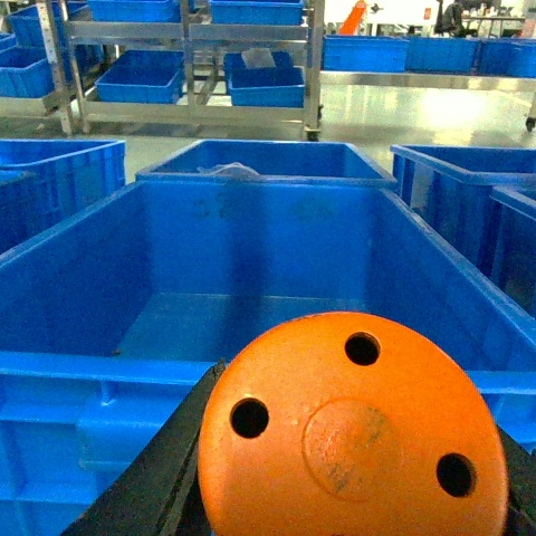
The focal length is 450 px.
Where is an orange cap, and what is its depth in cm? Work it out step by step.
Position in the image: (344, 427)
Opposite edges: (202, 424), (495, 424)
Apparent size = 495 - 202 = 293 px
Actual size ≈ 4.4 cm
Depth = focal length * actual size / apparent size = 450 * 4.4 / 293 = 6.8 cm
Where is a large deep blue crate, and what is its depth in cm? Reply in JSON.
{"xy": [446, 181], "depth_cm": 67.5}
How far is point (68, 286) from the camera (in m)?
0.370
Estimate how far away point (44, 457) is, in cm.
20.5
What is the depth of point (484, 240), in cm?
60.0
